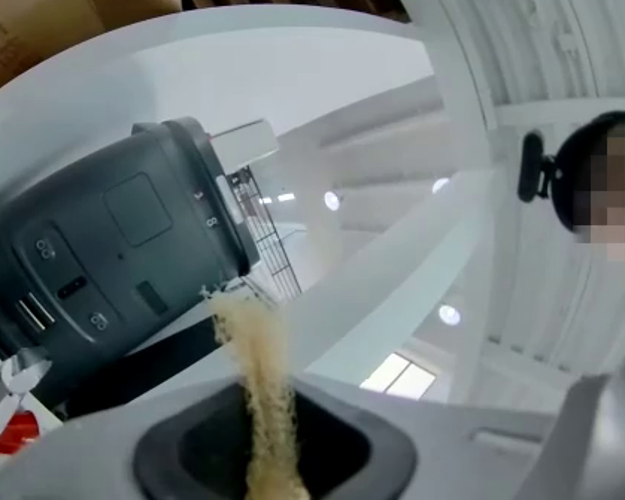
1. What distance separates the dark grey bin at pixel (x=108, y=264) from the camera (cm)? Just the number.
41.8
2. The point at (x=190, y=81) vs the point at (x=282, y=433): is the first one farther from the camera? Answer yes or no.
Yes
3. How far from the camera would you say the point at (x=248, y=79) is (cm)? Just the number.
84.1
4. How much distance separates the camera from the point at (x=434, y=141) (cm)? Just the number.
493.5
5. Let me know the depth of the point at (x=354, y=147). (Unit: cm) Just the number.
590.6
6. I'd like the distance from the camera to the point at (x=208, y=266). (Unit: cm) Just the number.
61.6
